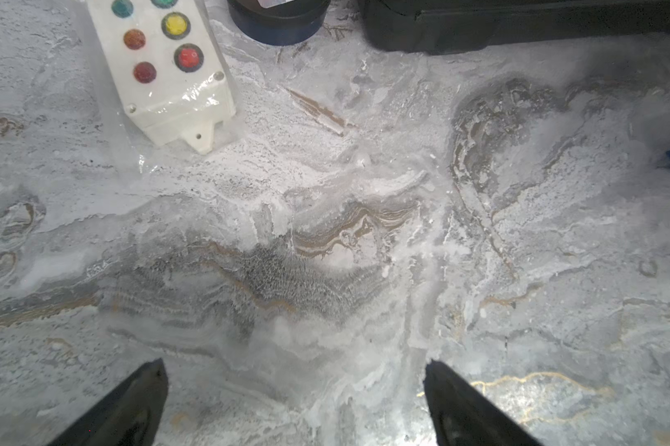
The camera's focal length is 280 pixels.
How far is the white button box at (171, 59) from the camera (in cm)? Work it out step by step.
Real size: about 5.9 cm
Opposite edges: (113, 82), (215, 43)
Size in the image = sqrt((215 - 113)^2 + (82 - 43)^2) = 109 px
Depth = focal length * real size / size in the image = 280 * 5.9 / 109 = 15.2 cm
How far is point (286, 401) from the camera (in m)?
0.150
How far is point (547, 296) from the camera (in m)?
0.174
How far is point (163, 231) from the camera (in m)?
0.167
